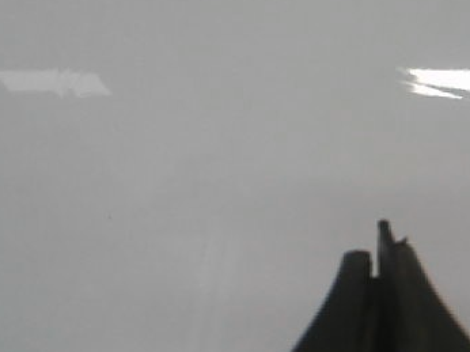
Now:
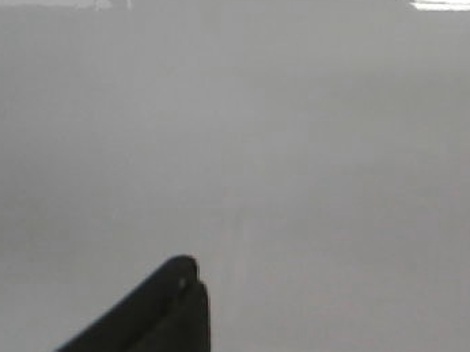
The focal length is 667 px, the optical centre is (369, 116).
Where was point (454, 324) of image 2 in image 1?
[444, 265]
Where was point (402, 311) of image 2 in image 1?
hidden
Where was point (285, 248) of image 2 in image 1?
[261, 186]
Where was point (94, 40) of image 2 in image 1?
out of view
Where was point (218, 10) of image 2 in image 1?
out of view
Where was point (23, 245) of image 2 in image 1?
out of view
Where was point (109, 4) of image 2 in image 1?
out of view
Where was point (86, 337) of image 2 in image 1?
on the gripper
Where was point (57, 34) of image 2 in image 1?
out of view
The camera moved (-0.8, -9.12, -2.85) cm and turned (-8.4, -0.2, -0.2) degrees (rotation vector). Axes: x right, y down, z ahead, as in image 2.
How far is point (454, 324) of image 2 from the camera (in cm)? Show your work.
Match in image 1: (444, 265)
Lens distortion: small
Without the rotation = (444, 265) rotated by (8.4, 0.2, 0.2) degrees = (444, 165)
Shift in y = 165 - 324 = -159 px
Pixels from centre = 165 - 116 = 49 px
Depth = (focal length * move down - pixels from centre * move ahead) / shift = (667 * (-9.12) - 49 * (-2.85)) / (-159) = (-6083.04 - (-139.65)) / (-159) = -5943.39 / (-159) = 37.4 cm
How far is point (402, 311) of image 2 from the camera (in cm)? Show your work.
Match in image 1: hidden, so can't triangulate
Depth by eye ~ 38.2 cm
